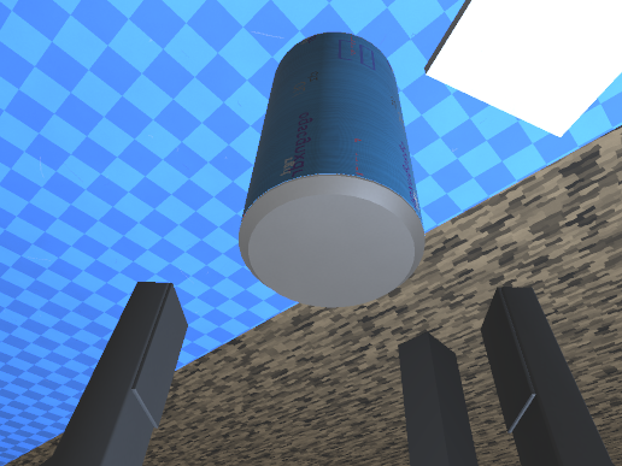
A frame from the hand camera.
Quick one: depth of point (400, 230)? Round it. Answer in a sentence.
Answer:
Point (400, 230) sits about 6 inches away.
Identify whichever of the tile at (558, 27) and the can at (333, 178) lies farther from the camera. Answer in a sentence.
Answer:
I think the tile.
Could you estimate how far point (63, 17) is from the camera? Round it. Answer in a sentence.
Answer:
It's about 9 inches away.
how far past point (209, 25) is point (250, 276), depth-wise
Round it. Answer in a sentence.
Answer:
Point (250, 276) is 5 inches farther back.
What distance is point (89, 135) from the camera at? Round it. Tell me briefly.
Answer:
11 inches.
